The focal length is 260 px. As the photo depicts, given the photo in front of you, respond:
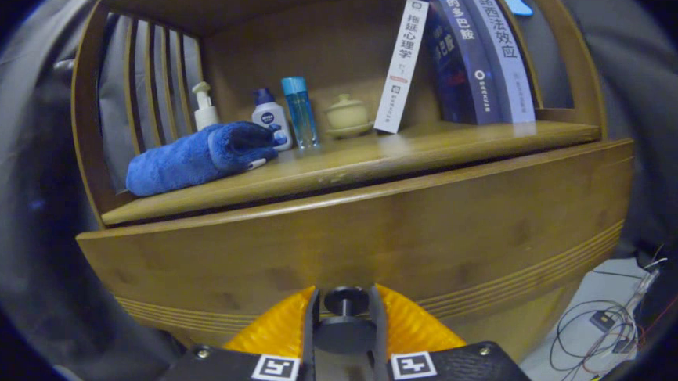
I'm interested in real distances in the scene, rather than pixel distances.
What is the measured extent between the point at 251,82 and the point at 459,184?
0.497 meters

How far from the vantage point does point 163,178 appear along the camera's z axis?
0.235 m

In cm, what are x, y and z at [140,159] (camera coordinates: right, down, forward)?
(-24.3, -4.4, 24.3)

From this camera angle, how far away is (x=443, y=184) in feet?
0.409

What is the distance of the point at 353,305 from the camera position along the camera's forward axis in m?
0.134

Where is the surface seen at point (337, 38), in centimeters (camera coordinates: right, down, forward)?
(-0.5, -35.5, 43.7)

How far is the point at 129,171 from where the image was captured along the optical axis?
0.785 ft

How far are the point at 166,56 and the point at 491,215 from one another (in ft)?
1.774

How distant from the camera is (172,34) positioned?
1.116ft

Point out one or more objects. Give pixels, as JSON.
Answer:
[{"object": "drawer knob", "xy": [344, 315]}]

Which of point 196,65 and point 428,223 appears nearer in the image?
point 428,223

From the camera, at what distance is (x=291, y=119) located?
1.397ft

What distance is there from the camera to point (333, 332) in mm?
110

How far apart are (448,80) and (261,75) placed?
36.3 centimetres

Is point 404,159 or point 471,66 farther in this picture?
point 471,66

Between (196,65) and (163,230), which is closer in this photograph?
(163,230)

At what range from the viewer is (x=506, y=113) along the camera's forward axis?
0.790 feet

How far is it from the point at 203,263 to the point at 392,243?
12.2 centimetres
